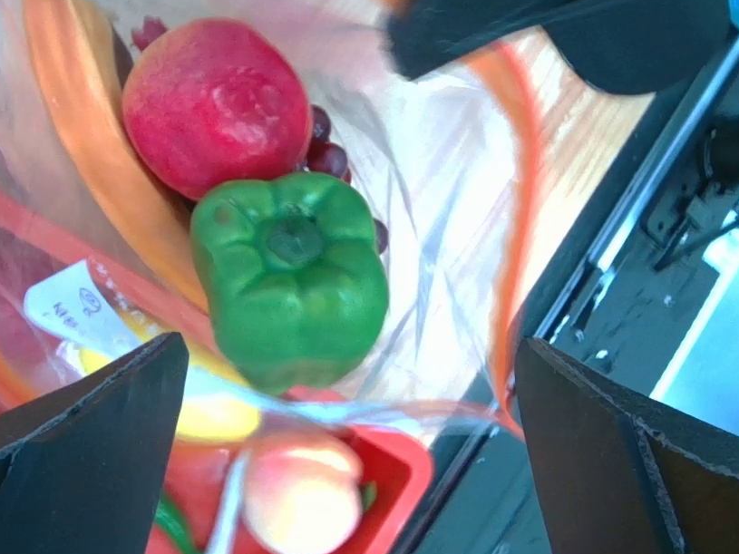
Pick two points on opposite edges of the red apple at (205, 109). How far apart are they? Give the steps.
True size ≈ 7.0 cm
Edges: (130, 139), (297, 75)
Apparent size = √((297 - 130)² + (139 - 75)²) = 179 px
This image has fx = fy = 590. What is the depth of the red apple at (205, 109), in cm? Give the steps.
Distance = focal length × true size / apparent size = 590 × 7.0 / 179 = 23.1 cm
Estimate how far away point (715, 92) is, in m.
0.489
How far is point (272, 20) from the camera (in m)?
0.377
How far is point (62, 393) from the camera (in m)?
0.100
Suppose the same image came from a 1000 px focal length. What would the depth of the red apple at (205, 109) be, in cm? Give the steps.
Distance = focal length × true size / apparent size = 1000 × 7.0 / 179 = 39.1 cm
